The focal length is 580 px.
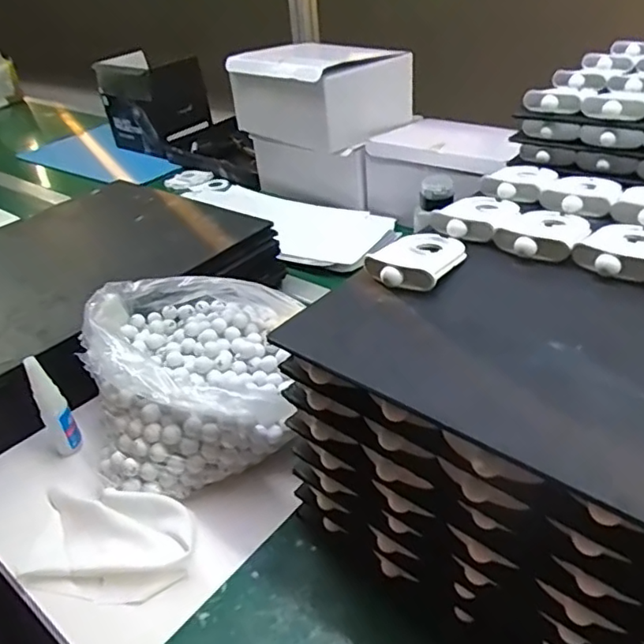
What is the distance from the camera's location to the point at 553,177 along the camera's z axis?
1.812 feet

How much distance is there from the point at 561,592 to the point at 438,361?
142 mm

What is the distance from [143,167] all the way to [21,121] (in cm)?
62.5

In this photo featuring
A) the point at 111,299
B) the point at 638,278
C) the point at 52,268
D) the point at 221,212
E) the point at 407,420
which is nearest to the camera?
the point at 407,420

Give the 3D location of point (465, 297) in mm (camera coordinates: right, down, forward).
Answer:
(101, -18, 407)

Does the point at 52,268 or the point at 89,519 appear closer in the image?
the point at 89,519

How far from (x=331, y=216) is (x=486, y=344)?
63.9 cm

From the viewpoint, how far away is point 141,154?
1452 millimetres

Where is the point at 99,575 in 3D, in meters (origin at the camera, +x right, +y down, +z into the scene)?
(-0.172, 0.196, 0.444)

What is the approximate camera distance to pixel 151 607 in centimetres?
43.0

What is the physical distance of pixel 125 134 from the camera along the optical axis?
4.691ft

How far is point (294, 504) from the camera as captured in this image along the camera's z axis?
0.498 meters

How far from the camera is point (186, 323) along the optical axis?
61.8 centimetres

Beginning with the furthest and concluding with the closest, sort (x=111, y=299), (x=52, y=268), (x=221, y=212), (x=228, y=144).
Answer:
(x=228, y=144), (x=221, y=212), (x=52, y=268), (x=111, y=299)

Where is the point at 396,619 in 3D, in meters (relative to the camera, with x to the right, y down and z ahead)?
(0.054, 0.214, 0.415)

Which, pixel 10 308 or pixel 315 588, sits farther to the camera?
pixel 10 308

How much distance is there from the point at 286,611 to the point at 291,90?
2.442 feet

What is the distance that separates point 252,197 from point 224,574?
0.788 meters

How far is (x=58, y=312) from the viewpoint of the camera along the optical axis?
623 mm

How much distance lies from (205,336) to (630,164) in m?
0.451

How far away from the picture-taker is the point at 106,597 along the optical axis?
437mm

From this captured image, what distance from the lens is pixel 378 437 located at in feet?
1.192

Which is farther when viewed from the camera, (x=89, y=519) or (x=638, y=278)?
(x=89, y=519)
